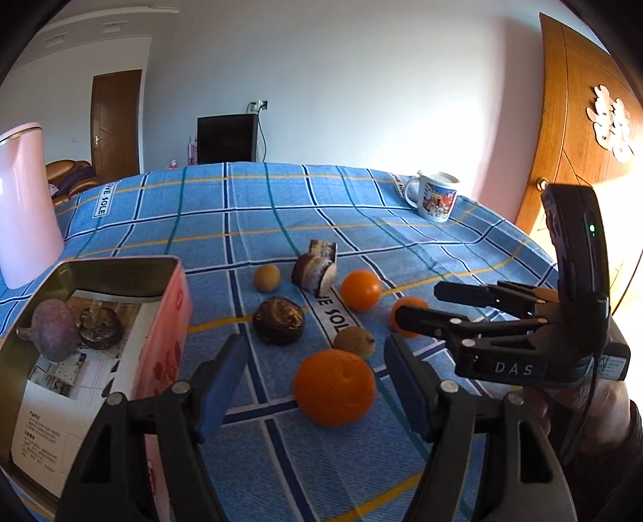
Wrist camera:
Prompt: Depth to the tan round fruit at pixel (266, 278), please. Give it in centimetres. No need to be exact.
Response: About 21 centimetres.

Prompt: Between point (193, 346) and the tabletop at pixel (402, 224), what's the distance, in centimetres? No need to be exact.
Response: Estimated: 38 centimetres.

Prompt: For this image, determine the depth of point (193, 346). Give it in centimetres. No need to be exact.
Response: About 16 centimetres.

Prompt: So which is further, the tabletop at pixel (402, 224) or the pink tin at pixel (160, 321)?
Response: That's the tabletop.

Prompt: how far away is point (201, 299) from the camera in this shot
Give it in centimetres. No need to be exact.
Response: Close to 20 centimetres.

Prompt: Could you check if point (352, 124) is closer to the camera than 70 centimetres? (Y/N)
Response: N.

